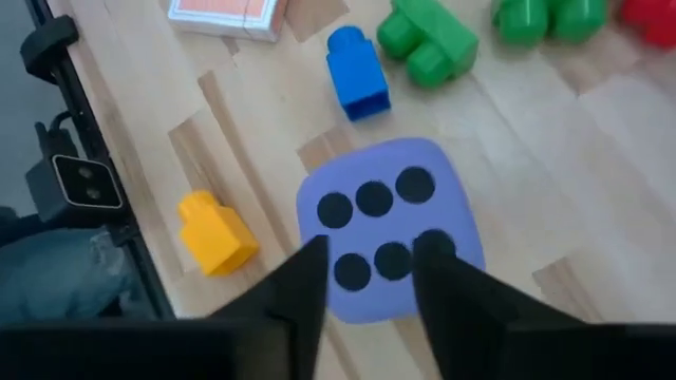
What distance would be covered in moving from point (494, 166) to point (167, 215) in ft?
0.797

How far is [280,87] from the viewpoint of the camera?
0.868ft

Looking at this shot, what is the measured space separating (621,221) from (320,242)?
20.2 centimetres

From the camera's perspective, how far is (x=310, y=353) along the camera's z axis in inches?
3.02

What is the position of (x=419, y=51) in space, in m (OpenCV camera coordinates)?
(0.052, -0.089, 0.219)

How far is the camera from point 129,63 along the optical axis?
299 millimetres

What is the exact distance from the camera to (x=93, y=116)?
30.0 cm

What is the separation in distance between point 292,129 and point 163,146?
0.363 feet

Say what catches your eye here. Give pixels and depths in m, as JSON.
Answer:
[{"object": "yellow brick", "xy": [214, 232], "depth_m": 0.224}, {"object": "purple die", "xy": [389, 226], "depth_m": 0.152}, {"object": "blue brick", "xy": [357, 76], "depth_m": 0.219}]

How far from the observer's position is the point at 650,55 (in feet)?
0.700

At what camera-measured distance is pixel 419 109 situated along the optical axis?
0.239 meters

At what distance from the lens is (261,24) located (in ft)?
0.836

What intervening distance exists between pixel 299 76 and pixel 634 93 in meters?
0.221

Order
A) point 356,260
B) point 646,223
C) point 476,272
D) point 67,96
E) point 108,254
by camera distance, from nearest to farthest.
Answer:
point 476,272 < point 356,260 < point 646,223 < point 108,254 < point 67,96

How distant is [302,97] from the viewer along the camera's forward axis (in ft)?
0.850

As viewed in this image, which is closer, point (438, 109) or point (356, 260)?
point (356, 260)

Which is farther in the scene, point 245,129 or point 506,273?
point 245,129

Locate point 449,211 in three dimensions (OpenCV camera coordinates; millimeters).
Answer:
(48, 9, 149)
